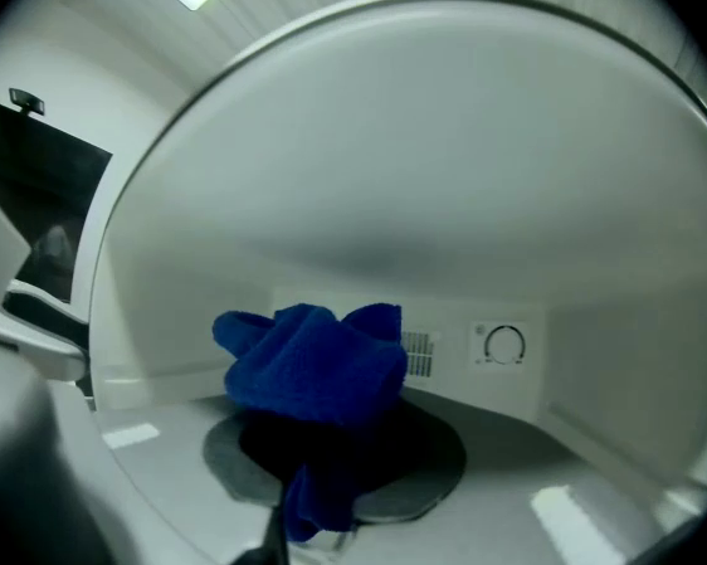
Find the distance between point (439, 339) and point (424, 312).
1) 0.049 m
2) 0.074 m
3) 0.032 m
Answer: 3
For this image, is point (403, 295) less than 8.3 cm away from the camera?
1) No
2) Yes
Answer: 1
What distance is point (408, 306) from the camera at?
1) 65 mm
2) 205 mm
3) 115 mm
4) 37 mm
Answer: 2
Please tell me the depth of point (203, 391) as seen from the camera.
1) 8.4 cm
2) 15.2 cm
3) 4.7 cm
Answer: 2
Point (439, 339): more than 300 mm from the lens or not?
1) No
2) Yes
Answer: 1
